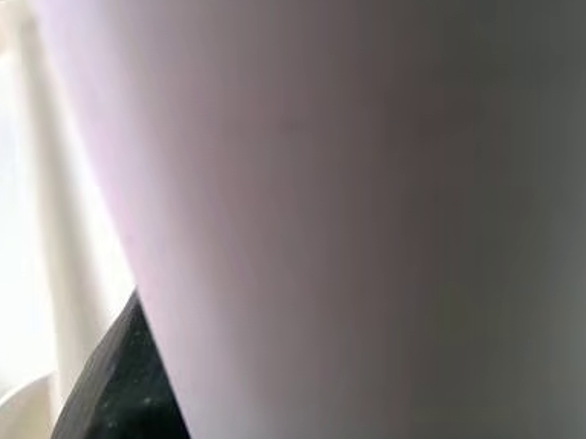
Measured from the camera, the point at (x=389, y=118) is 4 cm away.
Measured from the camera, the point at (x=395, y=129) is 4 cm away.
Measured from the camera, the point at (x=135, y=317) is 7 cm away.
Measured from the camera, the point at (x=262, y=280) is 5 cm away.
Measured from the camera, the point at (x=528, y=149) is 5 cm away.
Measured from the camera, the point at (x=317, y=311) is 5 cm away.
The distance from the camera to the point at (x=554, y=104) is 4 cm.
